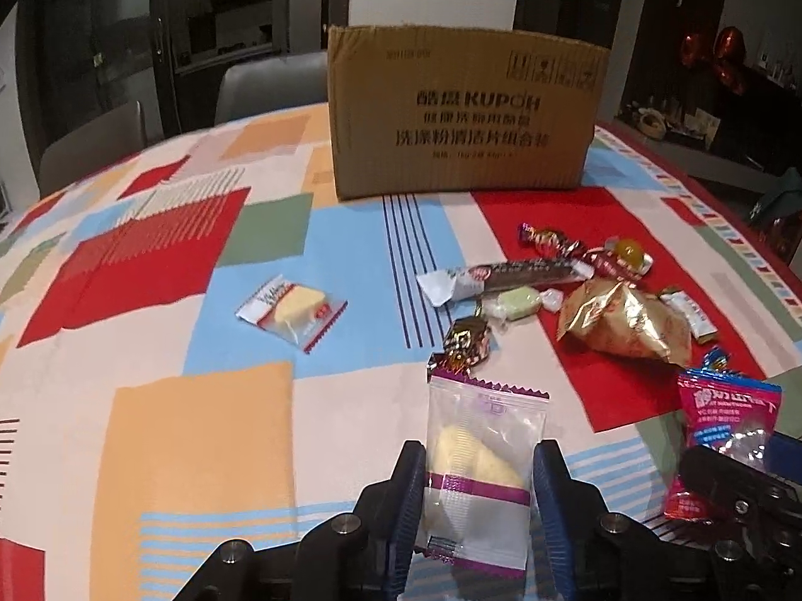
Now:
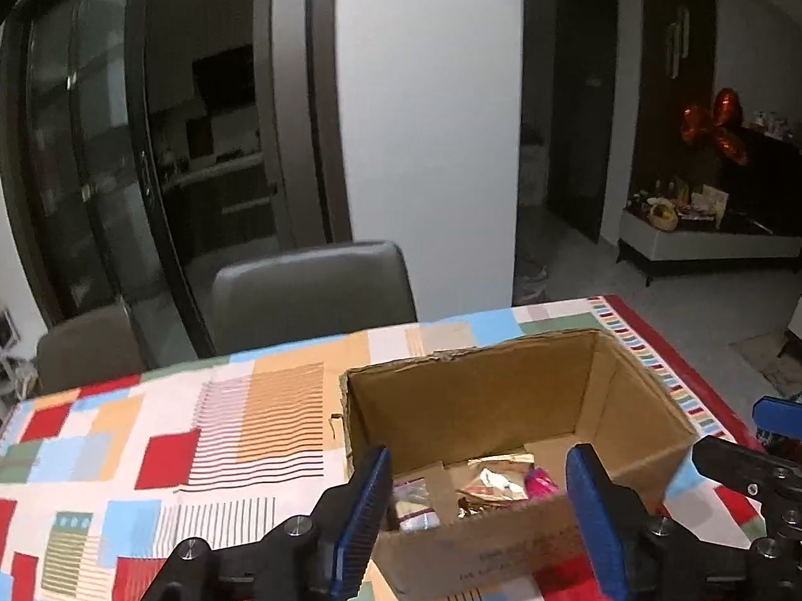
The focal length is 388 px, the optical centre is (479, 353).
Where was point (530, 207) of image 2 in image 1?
hidden
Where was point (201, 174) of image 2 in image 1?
[203, 64]
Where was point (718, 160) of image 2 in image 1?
[714, 87]
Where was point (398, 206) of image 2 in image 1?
hidden
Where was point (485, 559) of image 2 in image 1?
[422, 105]
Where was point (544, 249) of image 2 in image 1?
hidden
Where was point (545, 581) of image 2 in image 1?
[481, 198]
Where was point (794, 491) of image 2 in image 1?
on the gripper
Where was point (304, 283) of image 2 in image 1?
[304, 72]
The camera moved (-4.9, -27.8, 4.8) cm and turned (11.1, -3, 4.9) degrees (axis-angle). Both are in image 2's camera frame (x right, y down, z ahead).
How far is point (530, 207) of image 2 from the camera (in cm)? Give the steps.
Match in image 1: hidden, so can't triangulate
Estimated depth ≈ 341.2 cm
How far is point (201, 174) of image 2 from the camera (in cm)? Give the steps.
Match in image 1: (203, 64)
Lens distortion: too large to triangulate
Estimated depth ≈ 232.0 cm
